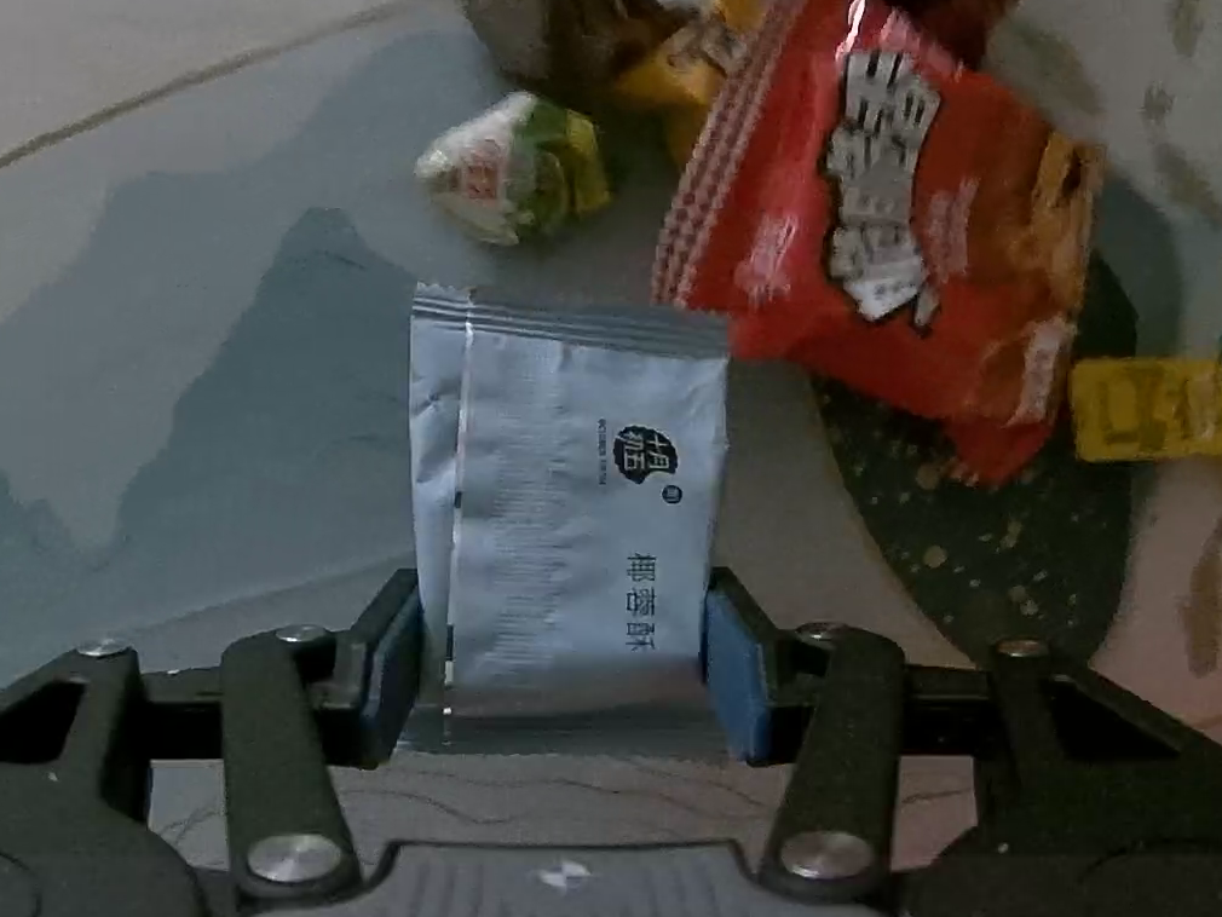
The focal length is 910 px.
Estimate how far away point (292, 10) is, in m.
0.229
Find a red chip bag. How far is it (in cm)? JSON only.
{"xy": [888, 223], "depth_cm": 18.1}
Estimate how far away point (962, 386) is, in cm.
18.7
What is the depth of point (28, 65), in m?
0.228
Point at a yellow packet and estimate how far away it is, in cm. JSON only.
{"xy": [1215, 404], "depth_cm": 19.5}
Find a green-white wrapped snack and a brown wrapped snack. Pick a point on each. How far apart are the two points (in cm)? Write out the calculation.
Green-white wrapped snack: at (513, 168), depth ≈ 21.2 cm
Brown wrapped snack: at (561, 11), depth ≈ 20.5 cm
Gap across the image ≈ 4.0 cm
Depth gap = 21.2 - 20.5 = 0.7 cm
Straight-line distance = √(gap across the image² + depth gap²) = √(4.0² + 0.7²) = 4.1 cm
